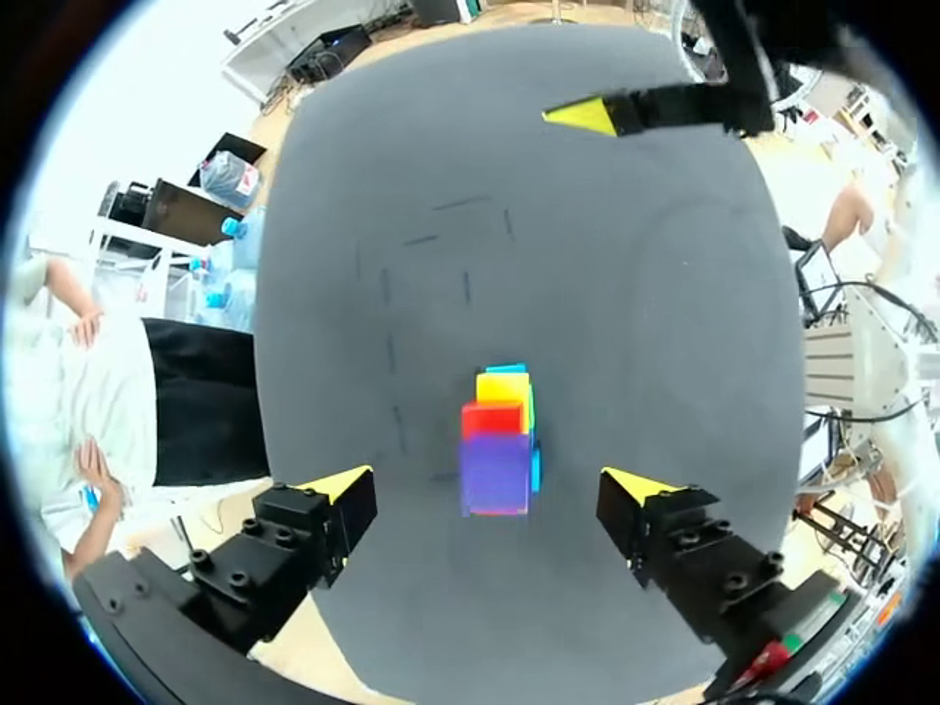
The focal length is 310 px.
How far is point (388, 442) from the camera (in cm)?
29.3
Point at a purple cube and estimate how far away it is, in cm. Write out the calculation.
Pixel: (494, 458)
Endpoints: (461, 475), (529, 475)
Size in the image = 529 - 461 = 68 px
Actual size ≈ 3.6 cm
Depth = focal length · actual size / size in the image = 310 · 3.6 / 68 = 16.4 cm
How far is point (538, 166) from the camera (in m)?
0.269
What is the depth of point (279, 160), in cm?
33.9
